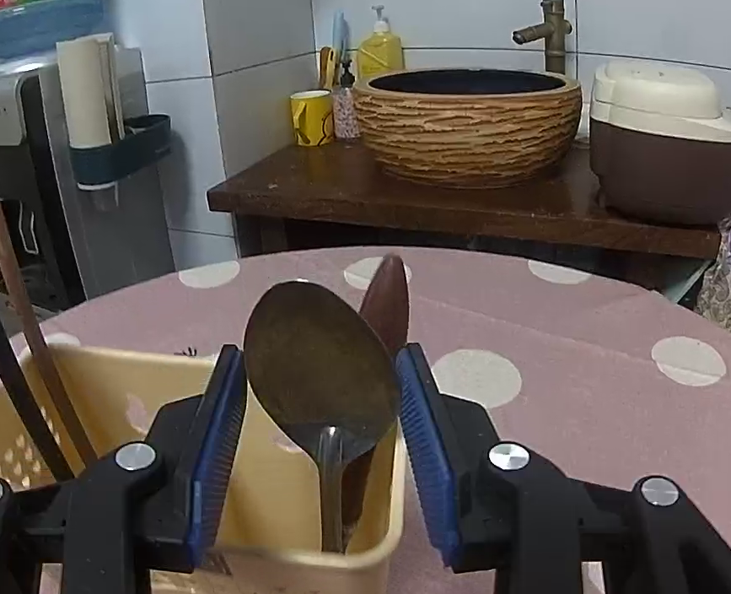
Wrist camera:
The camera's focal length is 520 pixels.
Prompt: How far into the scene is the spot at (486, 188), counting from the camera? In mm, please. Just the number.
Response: 729

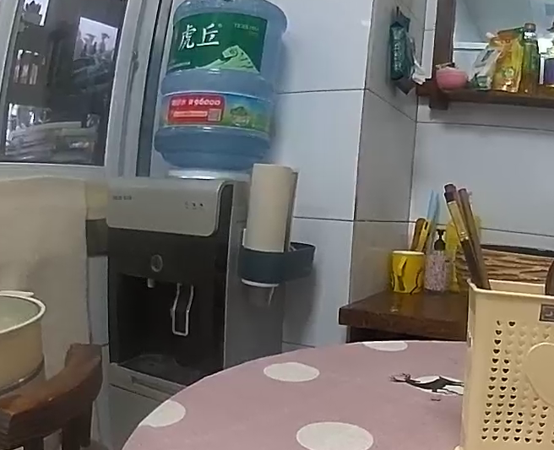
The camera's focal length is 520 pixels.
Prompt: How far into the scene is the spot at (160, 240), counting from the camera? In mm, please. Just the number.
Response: 1034

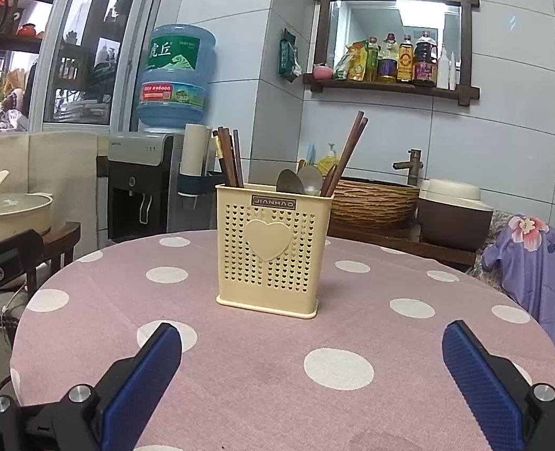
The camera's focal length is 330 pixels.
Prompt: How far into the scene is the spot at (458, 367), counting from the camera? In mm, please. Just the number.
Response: 89

